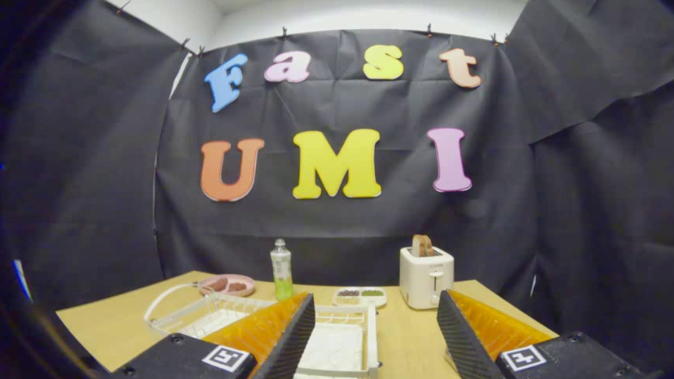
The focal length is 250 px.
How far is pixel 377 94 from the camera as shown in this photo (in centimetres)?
97.5

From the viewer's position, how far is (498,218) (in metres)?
0.856

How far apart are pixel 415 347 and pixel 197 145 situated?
119.7 centimetres

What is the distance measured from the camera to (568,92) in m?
0.531

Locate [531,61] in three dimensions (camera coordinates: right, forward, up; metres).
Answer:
(0.804, 0.706, 0.670)

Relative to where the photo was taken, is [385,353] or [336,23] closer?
[385,353]

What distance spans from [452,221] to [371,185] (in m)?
0.354

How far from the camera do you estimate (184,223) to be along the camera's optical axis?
3.247 feet

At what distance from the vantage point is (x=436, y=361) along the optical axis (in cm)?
30.7

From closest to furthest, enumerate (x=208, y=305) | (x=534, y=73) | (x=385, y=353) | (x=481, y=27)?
(x=385, y=353), (x=208, y=305), (x=534, y=73), (x=481, y=27)

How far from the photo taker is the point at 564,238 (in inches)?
25.08

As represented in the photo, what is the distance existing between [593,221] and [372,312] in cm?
77.6

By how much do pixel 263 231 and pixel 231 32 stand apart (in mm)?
1366

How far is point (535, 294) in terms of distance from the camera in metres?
0.778

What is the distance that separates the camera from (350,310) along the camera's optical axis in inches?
19.25

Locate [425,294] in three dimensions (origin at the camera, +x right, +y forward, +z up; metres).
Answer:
(0.217, 0.563, -0.310)

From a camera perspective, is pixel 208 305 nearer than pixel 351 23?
Yes
